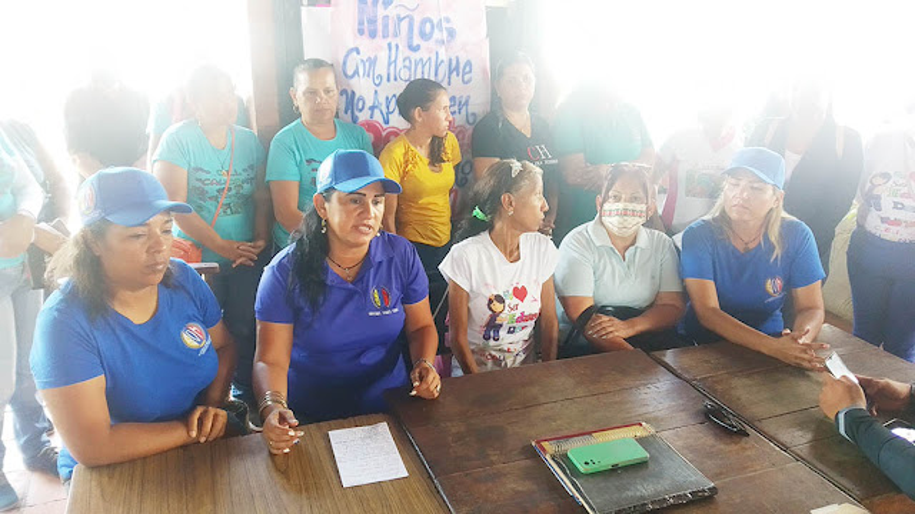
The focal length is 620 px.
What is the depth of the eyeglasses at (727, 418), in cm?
171.8
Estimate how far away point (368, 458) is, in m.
1.54
